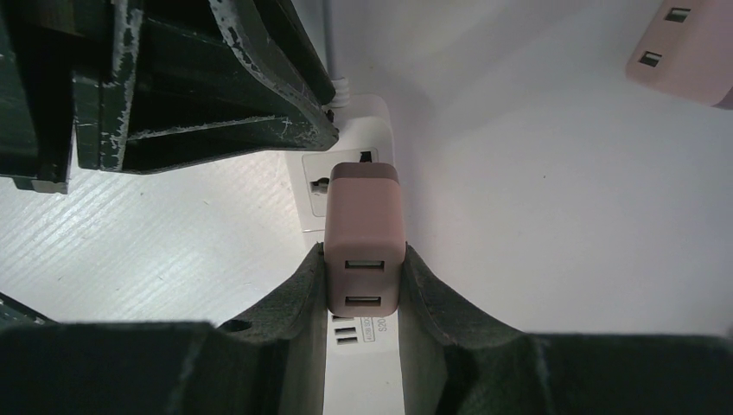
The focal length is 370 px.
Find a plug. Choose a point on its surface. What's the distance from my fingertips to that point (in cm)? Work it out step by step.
Where the fingertips would meet: pixel (365, 250), depth ≈ 14.9 cm
Plug: pixel (365, 241), depth ≈ 11.2 cm
Forward = object depth − fingertip depth = 11.2 − 14.9 = -3.7 cm
Right of the fingertips ≈ 0.0 cm
Down from the fingertips ≈ -0.7 cm
Total distance = √(forward² + right² + down²) = √((-3.7)² + 0.0² + (-0.7)²) = 3.8 cm
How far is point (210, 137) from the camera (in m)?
0.129
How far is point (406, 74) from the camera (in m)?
0.175
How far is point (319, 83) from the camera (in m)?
0.147
